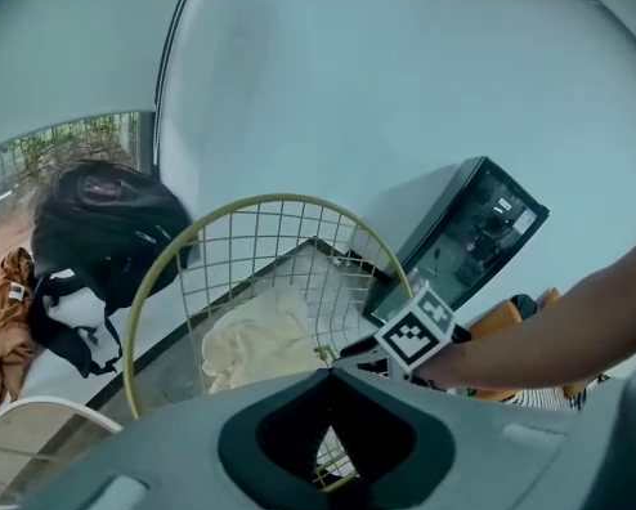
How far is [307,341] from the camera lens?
405mm

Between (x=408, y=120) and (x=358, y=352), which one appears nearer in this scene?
(x=358, y=352)

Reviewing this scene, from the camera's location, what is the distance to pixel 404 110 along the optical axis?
0.964 meters

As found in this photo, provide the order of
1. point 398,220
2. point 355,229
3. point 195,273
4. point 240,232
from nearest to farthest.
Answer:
point 195,273 < point 240,232 < point 398,220 < point 355,229

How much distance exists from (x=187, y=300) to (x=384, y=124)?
4.519 ft

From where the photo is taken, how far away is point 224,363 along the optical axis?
27.9 centimetres

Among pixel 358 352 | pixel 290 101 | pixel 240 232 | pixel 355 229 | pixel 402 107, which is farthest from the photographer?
pixel 355 229

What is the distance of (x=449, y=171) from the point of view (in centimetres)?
99.7

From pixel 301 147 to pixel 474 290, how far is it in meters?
1.032

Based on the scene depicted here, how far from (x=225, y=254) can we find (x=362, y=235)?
1017mm

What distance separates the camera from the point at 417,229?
47.04 inches

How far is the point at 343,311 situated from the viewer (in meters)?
1.146

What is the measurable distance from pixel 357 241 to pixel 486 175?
0.968m

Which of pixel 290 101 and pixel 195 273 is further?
pixel 195 273

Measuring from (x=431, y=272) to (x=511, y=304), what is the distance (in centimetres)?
87.2

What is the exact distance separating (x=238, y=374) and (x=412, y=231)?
129.9 centimetres

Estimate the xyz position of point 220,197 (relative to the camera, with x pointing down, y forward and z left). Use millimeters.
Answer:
(-165, 522, 275)

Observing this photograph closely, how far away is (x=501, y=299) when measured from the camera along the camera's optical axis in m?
1.083

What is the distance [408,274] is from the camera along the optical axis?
3.105ft

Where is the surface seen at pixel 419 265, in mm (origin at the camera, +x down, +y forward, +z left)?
(49, 903, -509)

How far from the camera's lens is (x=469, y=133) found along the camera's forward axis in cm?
85.5

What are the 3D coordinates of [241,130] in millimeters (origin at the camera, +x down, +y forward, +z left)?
(-316, 443, 195)

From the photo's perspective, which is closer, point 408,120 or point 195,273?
point 195,273
